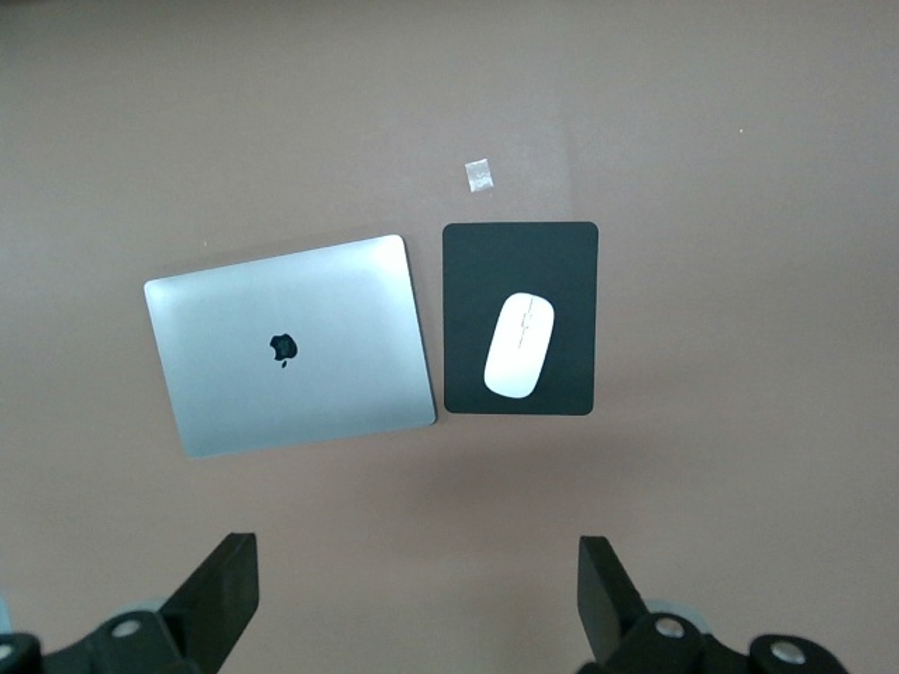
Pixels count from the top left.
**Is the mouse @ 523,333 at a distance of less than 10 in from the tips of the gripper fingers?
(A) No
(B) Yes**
A

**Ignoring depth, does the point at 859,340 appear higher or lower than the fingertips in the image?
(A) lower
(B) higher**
B

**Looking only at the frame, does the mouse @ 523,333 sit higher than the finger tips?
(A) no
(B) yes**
B

